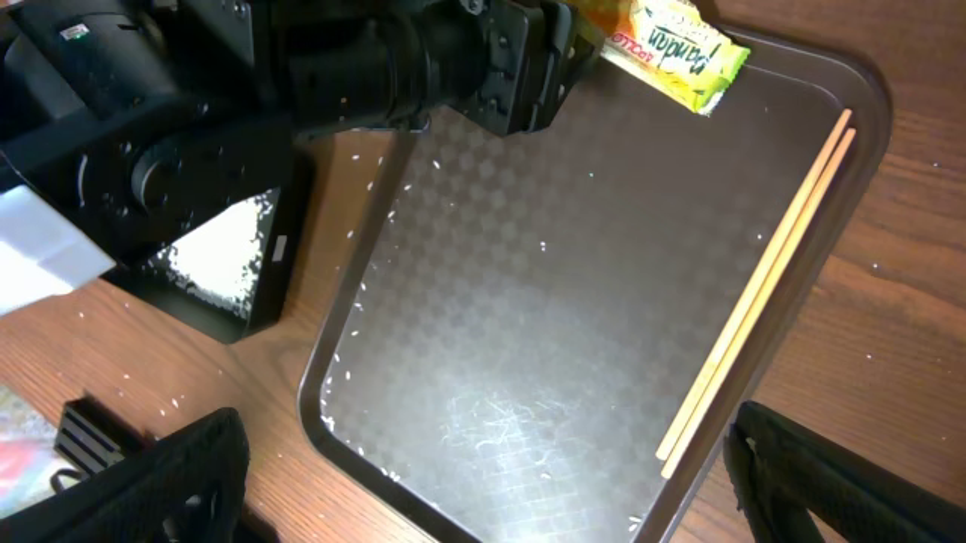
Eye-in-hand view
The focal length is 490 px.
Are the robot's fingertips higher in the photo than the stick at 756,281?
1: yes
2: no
2
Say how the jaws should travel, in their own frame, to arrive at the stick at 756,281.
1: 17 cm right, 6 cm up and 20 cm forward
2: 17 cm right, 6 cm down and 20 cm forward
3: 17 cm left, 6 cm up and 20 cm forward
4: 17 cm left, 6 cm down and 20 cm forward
2
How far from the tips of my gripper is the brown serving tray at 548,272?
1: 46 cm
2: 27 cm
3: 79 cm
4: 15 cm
2
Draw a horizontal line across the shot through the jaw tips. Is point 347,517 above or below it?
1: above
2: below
2
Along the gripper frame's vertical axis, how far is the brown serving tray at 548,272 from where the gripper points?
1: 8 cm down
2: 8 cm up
1
